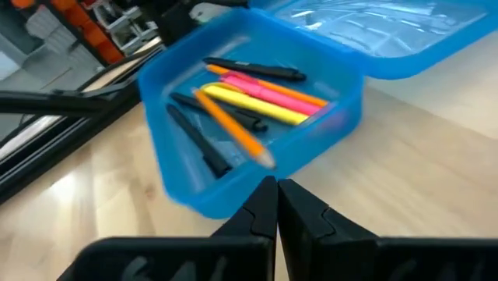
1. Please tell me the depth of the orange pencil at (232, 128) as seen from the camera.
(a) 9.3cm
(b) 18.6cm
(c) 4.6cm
b
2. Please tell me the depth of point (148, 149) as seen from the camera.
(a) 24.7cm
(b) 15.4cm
a
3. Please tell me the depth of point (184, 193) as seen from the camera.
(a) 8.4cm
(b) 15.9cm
b
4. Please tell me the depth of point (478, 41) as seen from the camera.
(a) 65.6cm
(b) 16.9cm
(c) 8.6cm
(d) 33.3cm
b
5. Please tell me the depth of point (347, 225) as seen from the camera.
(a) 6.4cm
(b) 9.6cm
a
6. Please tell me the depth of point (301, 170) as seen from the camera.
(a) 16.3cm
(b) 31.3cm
a
